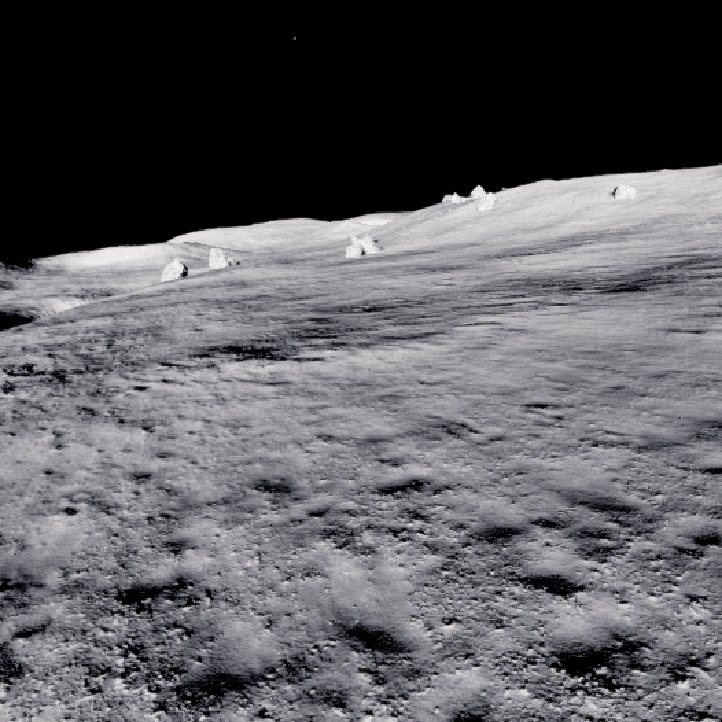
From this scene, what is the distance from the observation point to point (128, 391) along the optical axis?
16985mm

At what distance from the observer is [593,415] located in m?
9.58

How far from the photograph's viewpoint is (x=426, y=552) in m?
6.26

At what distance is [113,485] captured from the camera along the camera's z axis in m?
9.84

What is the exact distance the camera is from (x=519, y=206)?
79220 mm

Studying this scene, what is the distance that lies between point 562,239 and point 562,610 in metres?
56.5

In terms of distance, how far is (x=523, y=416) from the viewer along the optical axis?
1005 centimetres

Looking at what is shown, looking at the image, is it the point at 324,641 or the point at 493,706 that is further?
the point at 324,641

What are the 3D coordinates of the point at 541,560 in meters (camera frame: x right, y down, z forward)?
(2.47, 2.73, 5.74)

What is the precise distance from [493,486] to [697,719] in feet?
13.5

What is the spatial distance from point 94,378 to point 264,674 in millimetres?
18515

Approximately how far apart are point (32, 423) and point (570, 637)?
54.0ft

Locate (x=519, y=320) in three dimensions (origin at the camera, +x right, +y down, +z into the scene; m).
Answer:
(7.20, -1.81, 19.47)

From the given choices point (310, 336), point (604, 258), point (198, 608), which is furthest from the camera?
point (604, 258)

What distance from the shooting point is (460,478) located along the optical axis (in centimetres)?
798

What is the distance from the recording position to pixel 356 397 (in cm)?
1295

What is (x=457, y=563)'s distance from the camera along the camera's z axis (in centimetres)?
595

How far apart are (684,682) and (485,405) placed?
7317mm

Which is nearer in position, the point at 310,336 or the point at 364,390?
the point at 364,390

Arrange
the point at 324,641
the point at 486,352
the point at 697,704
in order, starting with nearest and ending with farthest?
the point at 697,704 → the point at 324,641 → the point at 486,352

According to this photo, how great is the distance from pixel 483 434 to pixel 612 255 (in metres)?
34.7

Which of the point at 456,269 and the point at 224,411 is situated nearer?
the point at 224,411

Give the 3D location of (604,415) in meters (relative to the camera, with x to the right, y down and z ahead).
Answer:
(5.50, 1.22, 9.50)
